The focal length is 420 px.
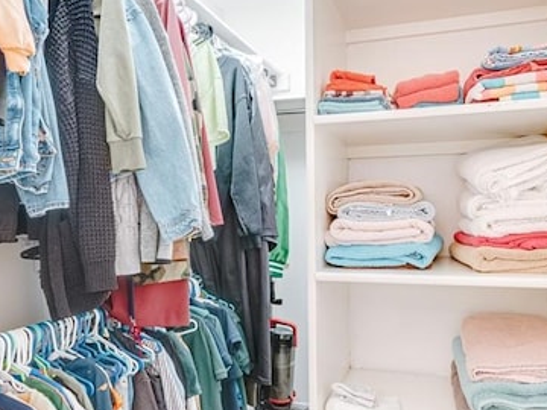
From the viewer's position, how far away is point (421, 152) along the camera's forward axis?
1.18 metres

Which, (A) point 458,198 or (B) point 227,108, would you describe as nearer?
(A) point 458,198

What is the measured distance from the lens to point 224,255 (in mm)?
1723

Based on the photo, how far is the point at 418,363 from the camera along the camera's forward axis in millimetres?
1193

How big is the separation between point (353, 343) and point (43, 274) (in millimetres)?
851

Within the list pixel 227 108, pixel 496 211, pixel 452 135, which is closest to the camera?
pixel 496 211

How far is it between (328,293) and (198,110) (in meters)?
0.66

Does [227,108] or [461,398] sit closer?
[461,398]

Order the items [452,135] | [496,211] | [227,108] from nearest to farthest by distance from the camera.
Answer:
1. [496,211]
2. [452,135]
3. [227,108]

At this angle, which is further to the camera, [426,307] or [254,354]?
[254,354]

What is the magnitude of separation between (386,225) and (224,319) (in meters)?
1.00

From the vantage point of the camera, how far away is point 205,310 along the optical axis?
5.69ft

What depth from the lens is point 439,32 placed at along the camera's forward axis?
117 centimetres

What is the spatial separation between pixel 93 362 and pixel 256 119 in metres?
0.97

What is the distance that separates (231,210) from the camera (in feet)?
5.41

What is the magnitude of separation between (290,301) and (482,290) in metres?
1.14

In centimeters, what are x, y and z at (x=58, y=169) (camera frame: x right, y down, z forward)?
(-43, -7, 90)

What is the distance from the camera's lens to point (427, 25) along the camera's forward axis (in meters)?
1.18

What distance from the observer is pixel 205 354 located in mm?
1654

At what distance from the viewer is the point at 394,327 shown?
48.1 inches

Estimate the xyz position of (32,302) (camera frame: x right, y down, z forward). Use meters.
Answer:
(-0.77, 0.32, 1.45)

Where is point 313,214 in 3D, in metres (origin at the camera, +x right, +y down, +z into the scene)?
(0.10, 0.02, 0.96)

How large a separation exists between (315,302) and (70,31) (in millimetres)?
823
